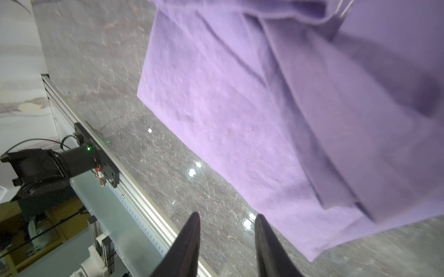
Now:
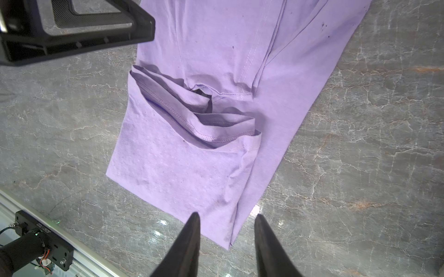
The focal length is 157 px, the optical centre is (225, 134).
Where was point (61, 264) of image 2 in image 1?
[110, 181]
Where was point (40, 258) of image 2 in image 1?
[94, 170]
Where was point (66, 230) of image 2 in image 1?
[112, 152]
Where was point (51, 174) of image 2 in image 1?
[92, 89]
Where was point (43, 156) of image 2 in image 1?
[83, 66]
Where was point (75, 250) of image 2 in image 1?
[120, 173]
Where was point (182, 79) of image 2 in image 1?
out of view
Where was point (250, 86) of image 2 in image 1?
out of view
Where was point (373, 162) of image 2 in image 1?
out of view
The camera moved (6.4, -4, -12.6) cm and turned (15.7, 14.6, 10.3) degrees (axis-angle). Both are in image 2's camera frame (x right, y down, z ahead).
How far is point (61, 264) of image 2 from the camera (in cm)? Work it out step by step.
Match in image 1: (110, 181)
Lens distortion: small, but non-square pixels can throw off triangulation
Estimated depth ≈ 39.3 cm
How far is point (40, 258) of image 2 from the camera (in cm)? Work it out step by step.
Match in image 1: (94, 170)
Lens distortion: small, but non-square pixels can throw off triangulation
Estimated depth ≈ 40.4 cm
